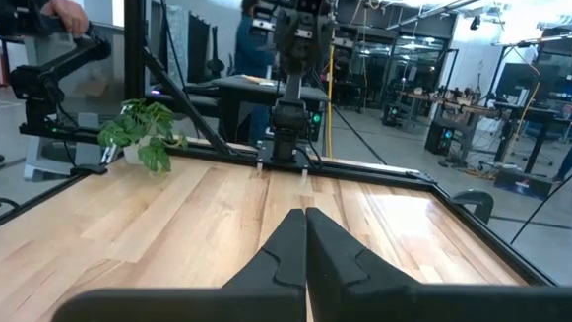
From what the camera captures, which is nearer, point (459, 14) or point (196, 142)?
point (196, 142)

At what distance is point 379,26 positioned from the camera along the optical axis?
5987mm

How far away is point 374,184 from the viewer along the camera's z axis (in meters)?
0.774

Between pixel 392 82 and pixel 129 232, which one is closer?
pixel 129 232

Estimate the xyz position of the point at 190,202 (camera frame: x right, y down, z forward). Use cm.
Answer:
(-16.5, 7.1, 54.1)

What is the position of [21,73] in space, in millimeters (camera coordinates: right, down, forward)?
(-597, -197, 692)

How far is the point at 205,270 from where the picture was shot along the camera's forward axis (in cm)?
37.8

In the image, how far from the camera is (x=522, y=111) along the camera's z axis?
436.8cm

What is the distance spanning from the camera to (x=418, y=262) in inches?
18.41

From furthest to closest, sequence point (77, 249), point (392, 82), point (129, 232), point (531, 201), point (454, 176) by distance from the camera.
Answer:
point (392, 82), point (454, 176), point (531, 201), point (129, 232), point (77, 249)

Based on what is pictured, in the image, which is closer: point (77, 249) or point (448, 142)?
point (77, 249)

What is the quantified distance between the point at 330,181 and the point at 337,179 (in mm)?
30

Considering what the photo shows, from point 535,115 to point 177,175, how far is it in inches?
201.41

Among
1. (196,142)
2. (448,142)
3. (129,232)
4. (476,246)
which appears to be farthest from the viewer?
(448,142)

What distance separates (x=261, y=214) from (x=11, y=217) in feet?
1.167

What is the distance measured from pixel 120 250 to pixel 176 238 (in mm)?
71

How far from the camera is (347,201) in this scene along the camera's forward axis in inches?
25.64

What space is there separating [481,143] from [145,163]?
5656 millimetres

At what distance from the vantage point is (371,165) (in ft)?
2.920

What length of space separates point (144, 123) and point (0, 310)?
409 millimetres

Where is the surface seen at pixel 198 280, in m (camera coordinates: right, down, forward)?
(-0.101, 0.137, 0.359)

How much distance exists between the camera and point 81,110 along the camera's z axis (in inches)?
51.64

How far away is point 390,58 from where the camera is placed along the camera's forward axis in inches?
238.33
